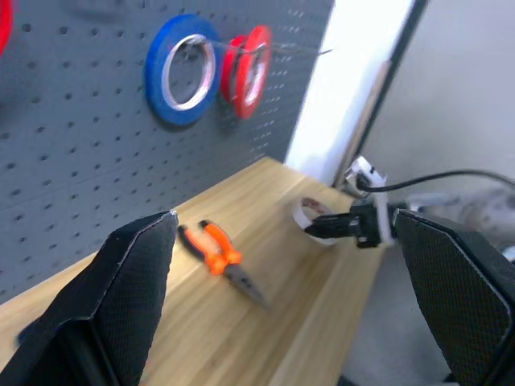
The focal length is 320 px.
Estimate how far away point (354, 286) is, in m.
0.414
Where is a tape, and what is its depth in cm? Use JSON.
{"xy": [187, 30], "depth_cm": 31.4}
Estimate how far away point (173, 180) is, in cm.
43.6
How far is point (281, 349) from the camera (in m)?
0.316
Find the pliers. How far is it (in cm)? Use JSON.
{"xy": [224, 261], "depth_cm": 38.6}
